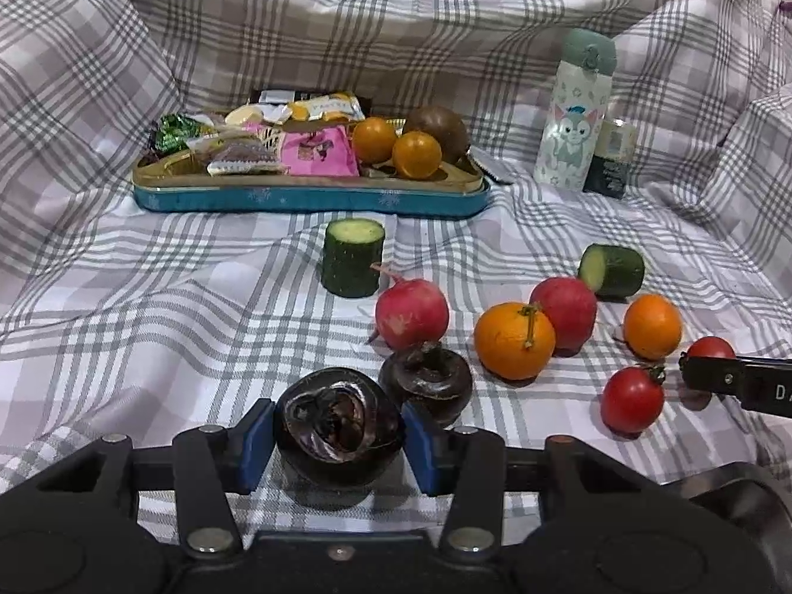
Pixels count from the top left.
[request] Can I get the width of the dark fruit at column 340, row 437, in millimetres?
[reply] 40 millimetres
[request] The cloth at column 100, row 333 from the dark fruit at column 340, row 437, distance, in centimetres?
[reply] 13.3 centimetres
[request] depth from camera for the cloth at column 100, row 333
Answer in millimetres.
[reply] 191 millimetres
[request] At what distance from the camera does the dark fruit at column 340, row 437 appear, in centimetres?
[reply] 13.2 centimetres
